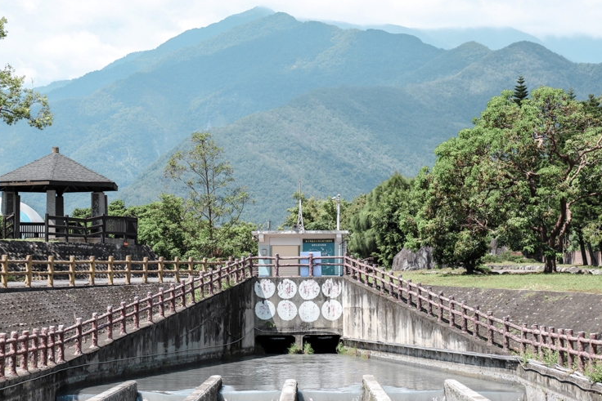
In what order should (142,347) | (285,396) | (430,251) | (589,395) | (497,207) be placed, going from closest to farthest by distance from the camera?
(589,395) → (285,396) → (142,347) → (497,207) → (430,251)

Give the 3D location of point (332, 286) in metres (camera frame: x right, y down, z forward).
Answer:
(1.30, 3.54, 34.19)

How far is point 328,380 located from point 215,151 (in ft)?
147

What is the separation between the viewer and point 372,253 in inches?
3031

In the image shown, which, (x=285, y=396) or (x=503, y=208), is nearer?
(x=285, y=396)

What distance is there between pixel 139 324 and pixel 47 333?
6.19m

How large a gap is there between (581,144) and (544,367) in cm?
2464

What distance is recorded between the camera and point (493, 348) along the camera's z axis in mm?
23649

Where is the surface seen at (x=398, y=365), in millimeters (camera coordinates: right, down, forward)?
(3331, 5629, 28220)

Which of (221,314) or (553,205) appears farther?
(553,205)

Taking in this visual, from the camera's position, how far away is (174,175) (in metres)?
66.5

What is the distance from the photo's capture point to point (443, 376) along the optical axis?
2455 cm

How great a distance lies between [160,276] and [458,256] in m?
16.9

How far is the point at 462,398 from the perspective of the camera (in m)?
18.7

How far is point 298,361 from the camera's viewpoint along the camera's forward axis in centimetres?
3082

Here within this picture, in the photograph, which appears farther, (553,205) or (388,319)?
(553,205)

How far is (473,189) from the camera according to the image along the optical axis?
4243cm

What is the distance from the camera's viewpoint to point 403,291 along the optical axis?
29814 mm

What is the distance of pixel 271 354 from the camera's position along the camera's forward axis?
3508cm

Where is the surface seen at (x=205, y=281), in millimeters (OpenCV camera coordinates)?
(-3656, 3110, 31960)

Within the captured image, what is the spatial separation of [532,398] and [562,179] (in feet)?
76.5

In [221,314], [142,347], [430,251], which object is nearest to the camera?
[142,347]

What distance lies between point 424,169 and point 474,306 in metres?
23.1
